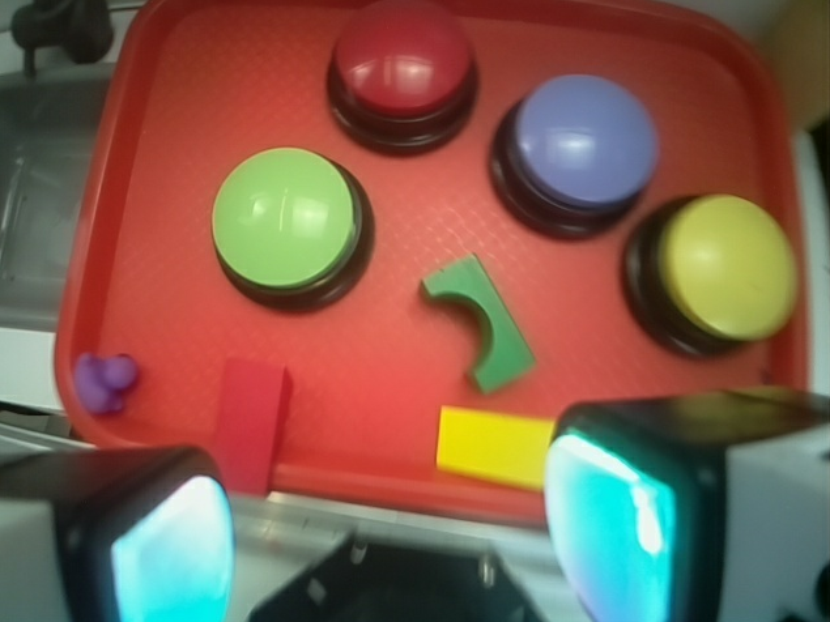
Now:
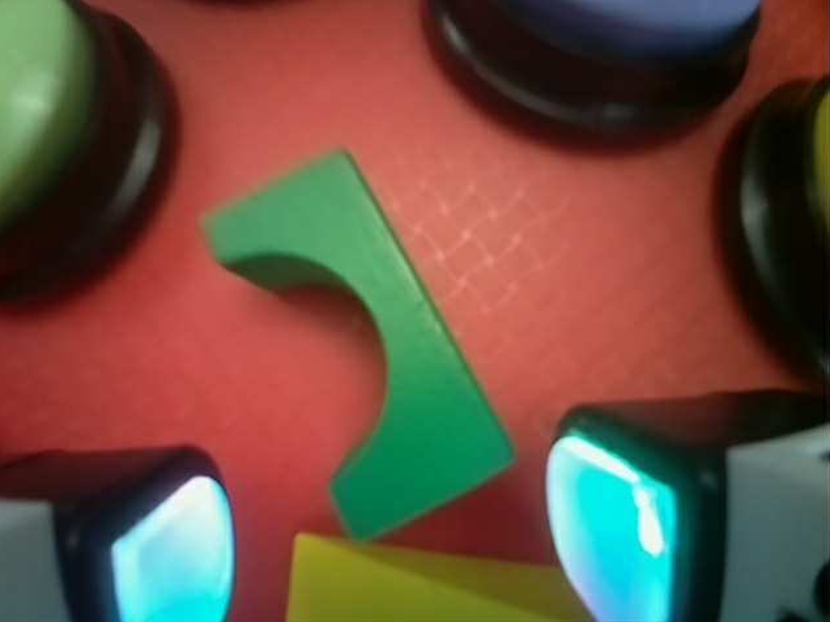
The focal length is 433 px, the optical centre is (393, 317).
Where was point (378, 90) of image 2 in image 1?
[469, 210]
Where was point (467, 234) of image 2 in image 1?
[511, 278]
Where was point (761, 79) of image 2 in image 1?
[652, 200]
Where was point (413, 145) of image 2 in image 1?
[486, 237]
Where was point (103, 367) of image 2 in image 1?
[347, 338]
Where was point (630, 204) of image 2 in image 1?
[582, 265]
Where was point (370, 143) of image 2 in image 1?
[466, 235]
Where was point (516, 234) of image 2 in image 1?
[532, 278]
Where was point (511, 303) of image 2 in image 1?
[530, 309]
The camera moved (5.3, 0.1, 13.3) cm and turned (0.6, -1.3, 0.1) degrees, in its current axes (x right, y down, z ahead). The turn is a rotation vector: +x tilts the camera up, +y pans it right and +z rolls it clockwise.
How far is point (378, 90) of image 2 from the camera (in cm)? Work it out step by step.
Match in image 1: (469, 210)
Lens distortion: small
Corrected for the turn = (469, 210) rotated by (-0.6, 1.3, -0.1) degrees = (479, 214)
Shift in y = 214 - 90 = 124 px
Pixels from centre = 214 - 317 = -103 px
Depth = (focal length × move down - pixels from centre × move ahead) / shift = (433 × 0.1 - (-103) × 13.3) / 124 = (43.3 - (-1369.9)) / 124 = 1413.2 / 124 = 11.4 cm
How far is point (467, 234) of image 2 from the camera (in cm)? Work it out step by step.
Match in image 1: (511, 278)
Lens distortion: small
Corrected for the turn = (511, 278) rotated by (-0.6, 1.3, -0.1) degrees = (521, 282)
Shift in x = 521 - 467 = 54 px
Pixels from centre = 521 - 393 = 128 px
Depth = (focal length × move right - pixels from centre × move ahead) / shift = (433 × 5.3 - 128 × 13.3) / 54 = (2294.9 - 1702.4) / 54 = 592.5 / 54 = 11.0 cm
